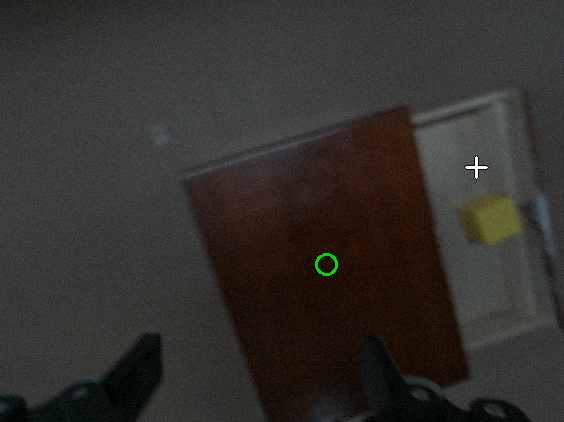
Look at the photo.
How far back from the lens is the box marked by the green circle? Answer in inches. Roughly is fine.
15 inches.
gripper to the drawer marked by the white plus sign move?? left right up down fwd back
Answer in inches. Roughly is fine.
Right 11 inches, up 4 inches, forward 13 inches.
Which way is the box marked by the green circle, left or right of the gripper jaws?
Right.
